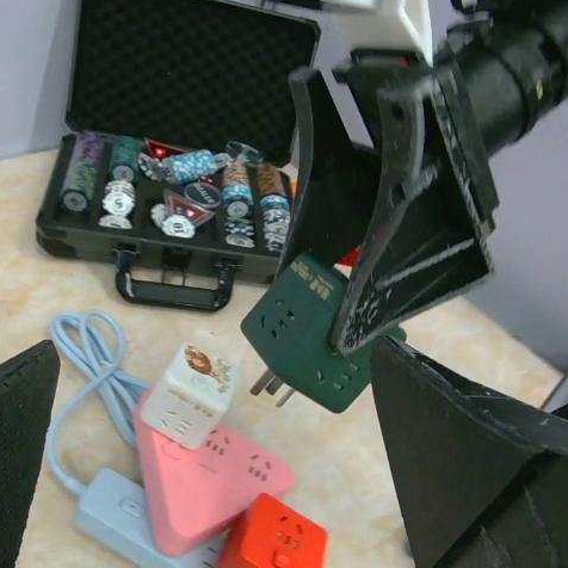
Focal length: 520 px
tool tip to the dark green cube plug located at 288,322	11cm.
